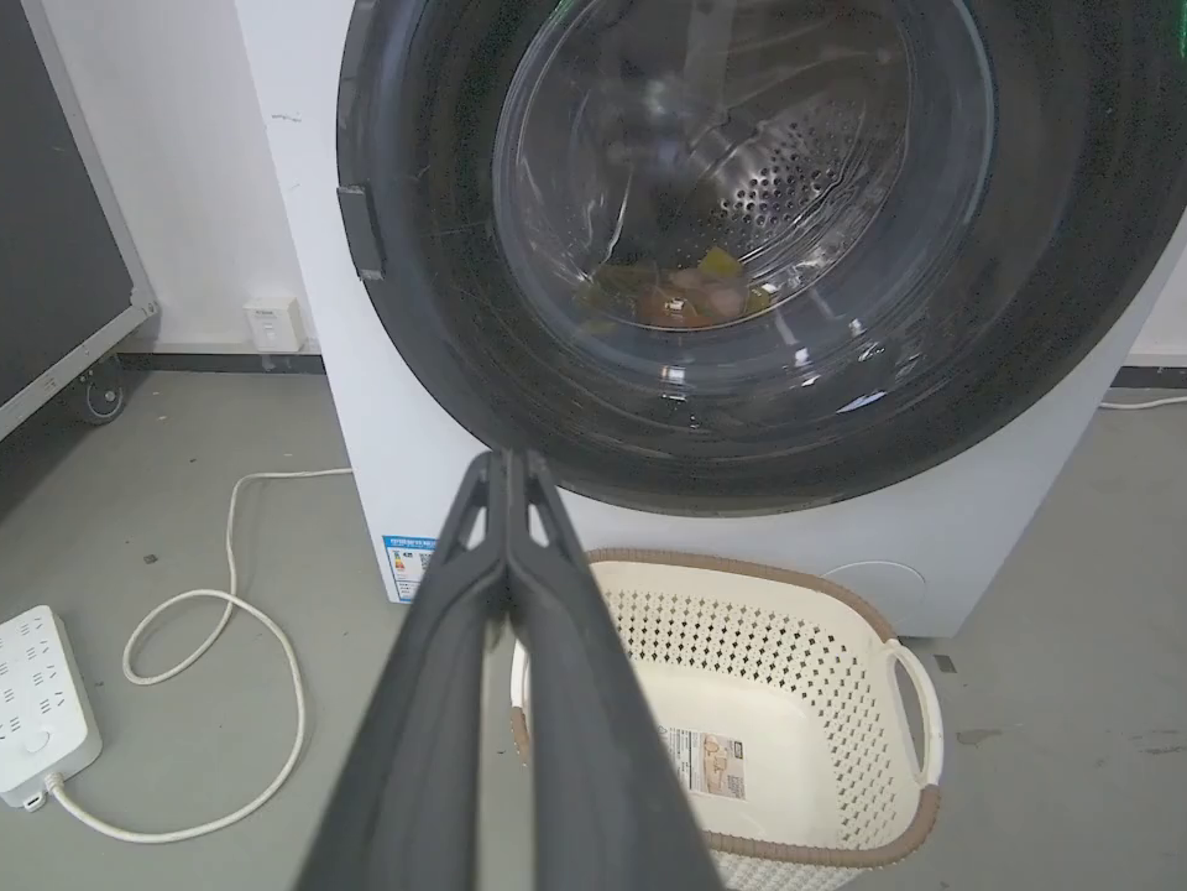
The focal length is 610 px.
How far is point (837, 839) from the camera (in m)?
0.490
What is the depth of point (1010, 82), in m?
0.320
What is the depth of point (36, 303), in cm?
90.8
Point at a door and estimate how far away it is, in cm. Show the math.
Position in the image: (1088, 249)
Opposite edges: (353, 258), (1159, 258)
Apparent size = 1159 − 353 = 806 px
Real size ≈ 49.5 cm
Distance = focal length × real size ÷ apparent size = 610 × 49.5 ÷ 806 = 37.5 cm
